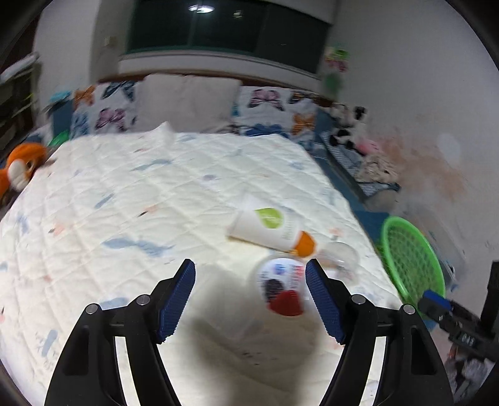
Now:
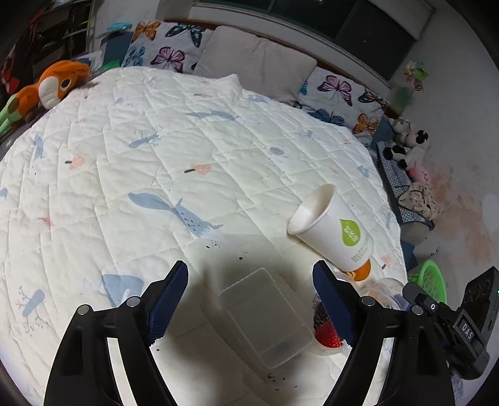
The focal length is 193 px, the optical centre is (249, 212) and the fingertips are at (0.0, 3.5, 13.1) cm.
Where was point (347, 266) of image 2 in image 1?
[284, 246]
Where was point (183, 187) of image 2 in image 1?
[140, 226]
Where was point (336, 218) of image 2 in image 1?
[251, 210]
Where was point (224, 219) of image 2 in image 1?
[175, 240]
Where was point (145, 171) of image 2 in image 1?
[111, 223]
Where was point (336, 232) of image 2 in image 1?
[255, 221]
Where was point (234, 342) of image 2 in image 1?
[204, 329]
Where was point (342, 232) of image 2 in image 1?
[260, 219]
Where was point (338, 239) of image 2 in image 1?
[259, 225]
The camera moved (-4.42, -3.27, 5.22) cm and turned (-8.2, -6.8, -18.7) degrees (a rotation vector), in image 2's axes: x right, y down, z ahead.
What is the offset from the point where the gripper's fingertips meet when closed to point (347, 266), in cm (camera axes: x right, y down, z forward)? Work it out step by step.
Same point in image 1: (284, 246)
Lens distortion: too large to triangulate
Depth: about 18.1 cm
Right of the camera: about 10.5 cm
Down from the camera: about 5.7 cm
Offset = (right, down, depth) - fingertips = (10.5, 5.7, 18.1) - (0.0, 3.5, 13.1) = (10.5, 2.2, 5.0) cm
Between the fingers? no
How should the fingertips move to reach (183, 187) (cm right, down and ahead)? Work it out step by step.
Same point in image 1: (140, 226)
Lens distortion: large, but it mostly cancels out here
With the camera's turn undone = (140, 226) rotated by (8.2, 6.8, 18.7) degrees = (173, 168)
Shift in y = 168 - 187 = -19 px
Pixels from centre = 168 - 212 = -44 px
Depth = (focal length * move down - pixels from centre * move ahead) / shift = (193 * (-3.27) - (-44) * 5.22) / (-19) = (-631.11 - (-229.68)) / (-19) = -401.43 / (-19) = 21.1 cm
Right of the camera: about -7.6 cm
Down from the camera: about -2.9 cm
Offset = (right, down, depth) - fingertips = (-7.6, -2.9, 21.1) - (0.0, 3.5, 13.1) = (-7.6, -6.4, 8.0) cm
Between the fingers? no
